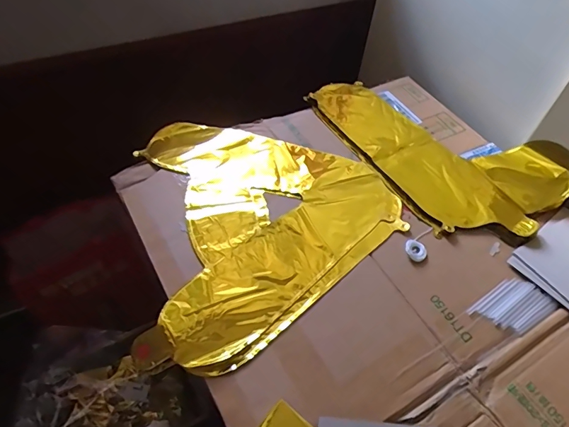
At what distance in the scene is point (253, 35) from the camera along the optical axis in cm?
100.7

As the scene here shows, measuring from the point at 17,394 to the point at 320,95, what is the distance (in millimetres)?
830

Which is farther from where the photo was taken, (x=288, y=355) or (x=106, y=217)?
(x=106, y=217)

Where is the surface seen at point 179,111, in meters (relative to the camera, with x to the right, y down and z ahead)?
(-0.250, -0.244, 1.008)

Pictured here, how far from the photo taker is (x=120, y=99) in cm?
90.1

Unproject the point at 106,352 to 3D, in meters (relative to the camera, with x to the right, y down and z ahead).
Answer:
(-0.395, 0.309, 0.939)

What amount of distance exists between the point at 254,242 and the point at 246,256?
24 millimetres

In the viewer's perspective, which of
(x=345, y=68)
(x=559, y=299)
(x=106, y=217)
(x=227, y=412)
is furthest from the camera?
(x=345, y=68)

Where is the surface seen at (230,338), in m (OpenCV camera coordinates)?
(-0.061, 0.140, 0.475)

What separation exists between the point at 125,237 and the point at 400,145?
2.374 feet

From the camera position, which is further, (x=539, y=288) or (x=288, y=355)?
(x=539, y=288)

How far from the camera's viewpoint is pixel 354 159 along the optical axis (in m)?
0.675

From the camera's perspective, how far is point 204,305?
50.1 cm

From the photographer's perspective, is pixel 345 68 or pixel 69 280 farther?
pixel 345 68

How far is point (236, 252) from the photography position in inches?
21.72

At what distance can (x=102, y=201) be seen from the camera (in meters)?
1.107

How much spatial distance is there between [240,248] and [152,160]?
0.211m

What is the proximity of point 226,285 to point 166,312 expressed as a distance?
7.5cm

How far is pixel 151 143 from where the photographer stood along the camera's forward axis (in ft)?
2.297

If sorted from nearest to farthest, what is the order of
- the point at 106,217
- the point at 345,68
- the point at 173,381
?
1. the point at 173,381
2. the point at 106,217
3. the point at 345,68

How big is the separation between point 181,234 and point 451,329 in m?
0.357

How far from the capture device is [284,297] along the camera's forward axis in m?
0.513

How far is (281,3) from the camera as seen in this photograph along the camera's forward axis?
106.1 centimetres
